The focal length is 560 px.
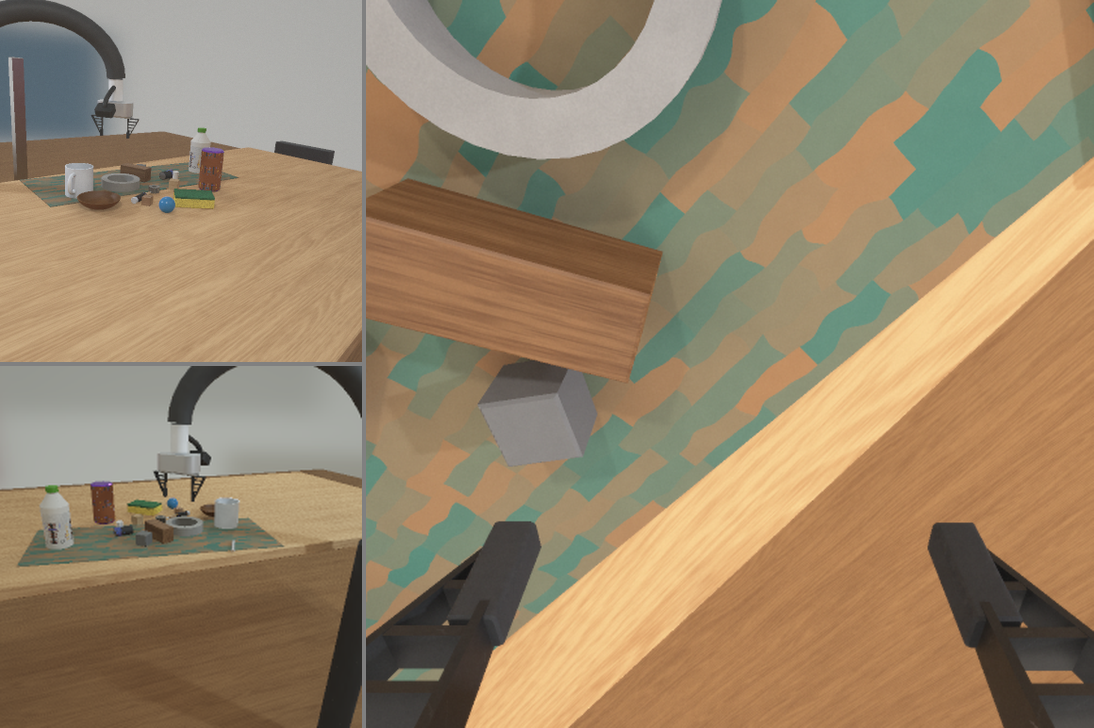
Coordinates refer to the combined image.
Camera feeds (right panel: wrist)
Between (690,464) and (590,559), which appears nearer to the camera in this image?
(690,464)

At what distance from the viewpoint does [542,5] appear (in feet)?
0.548

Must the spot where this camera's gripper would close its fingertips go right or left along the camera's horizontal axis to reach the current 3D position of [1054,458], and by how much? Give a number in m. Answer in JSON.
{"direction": "right", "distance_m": 0.726}

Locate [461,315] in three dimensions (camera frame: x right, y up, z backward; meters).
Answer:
(-0.085, 0.015, -0.176)

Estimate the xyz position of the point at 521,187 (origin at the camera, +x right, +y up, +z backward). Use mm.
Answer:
(-73, 62, -195)

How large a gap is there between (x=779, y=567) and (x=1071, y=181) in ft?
4.517

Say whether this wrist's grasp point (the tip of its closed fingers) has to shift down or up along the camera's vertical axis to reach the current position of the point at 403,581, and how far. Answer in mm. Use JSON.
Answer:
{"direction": "down", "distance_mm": 85}

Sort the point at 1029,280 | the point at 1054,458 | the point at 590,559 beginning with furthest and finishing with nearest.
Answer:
the point at 1054,458, the point at 590,559, the point at 1029,280

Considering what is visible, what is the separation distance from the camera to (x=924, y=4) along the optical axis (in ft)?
0.548

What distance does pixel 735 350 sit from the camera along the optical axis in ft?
0.751

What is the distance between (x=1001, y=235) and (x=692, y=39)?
13.0 centimetres

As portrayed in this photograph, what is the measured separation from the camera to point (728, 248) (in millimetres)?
206

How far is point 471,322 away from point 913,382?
174 mm

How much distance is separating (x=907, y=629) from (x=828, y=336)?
162.1 cm

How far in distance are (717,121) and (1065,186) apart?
124 millimetres

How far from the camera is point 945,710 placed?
1.800 m

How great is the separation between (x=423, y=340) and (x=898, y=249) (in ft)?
0.627

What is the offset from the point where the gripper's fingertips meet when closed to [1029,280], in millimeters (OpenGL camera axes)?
(115, 66, -106)

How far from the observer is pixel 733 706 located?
5.863 feet

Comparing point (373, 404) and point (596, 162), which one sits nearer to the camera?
point (596, 162)

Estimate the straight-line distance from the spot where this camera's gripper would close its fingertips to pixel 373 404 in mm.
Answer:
207

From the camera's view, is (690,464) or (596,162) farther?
(690,464)

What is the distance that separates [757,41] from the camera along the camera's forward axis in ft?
0.564

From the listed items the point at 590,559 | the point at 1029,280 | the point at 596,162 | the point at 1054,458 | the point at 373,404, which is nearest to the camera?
the point at 596,162

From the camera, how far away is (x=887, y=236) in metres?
0.204

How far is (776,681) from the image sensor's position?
5.623ft

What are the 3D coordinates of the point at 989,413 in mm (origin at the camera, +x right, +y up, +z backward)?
(551, -104, -1184)
